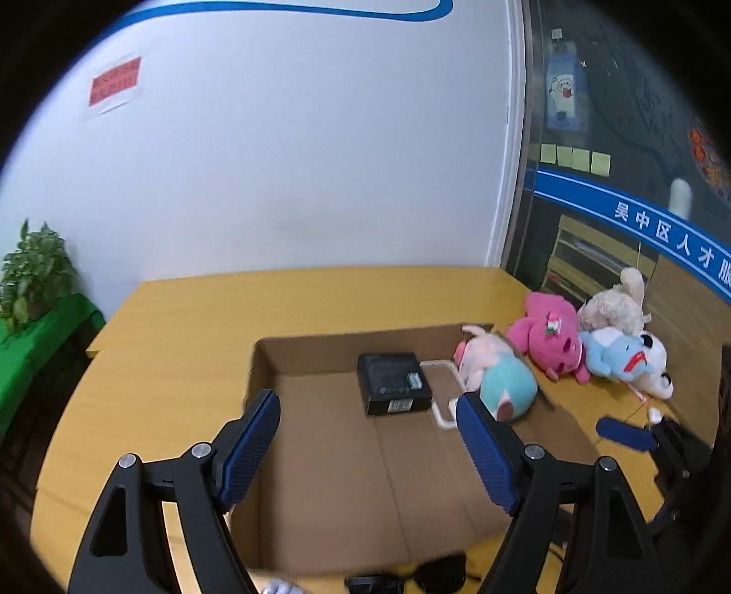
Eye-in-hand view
Relative to the camera, the spot at pixel x=268, y=451 sits at a depth of 33.9 cm.
The depth of the spot at pixel x=488, y=118 is 71.9 cm.
The image puts the spot at pixel x=501, y=193 at a depth of 87.7 cm.
